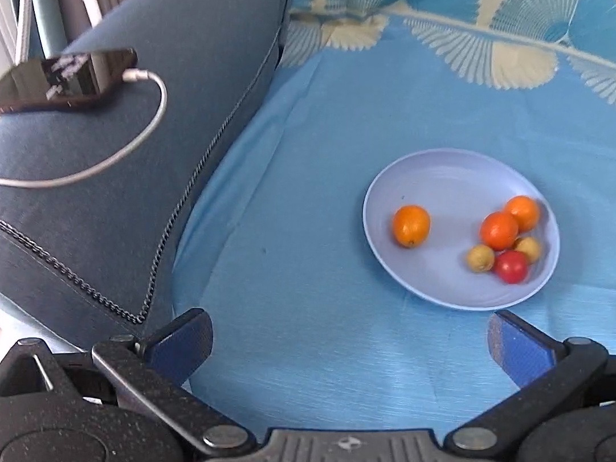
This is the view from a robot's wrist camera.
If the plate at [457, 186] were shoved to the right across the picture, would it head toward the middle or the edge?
The edge.
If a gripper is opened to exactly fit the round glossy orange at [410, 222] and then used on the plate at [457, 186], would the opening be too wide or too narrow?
Too narrow.
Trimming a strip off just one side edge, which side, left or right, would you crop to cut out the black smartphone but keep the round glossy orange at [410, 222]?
Left.
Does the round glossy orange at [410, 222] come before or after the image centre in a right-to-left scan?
Before.
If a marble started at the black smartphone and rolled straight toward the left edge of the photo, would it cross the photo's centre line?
No.
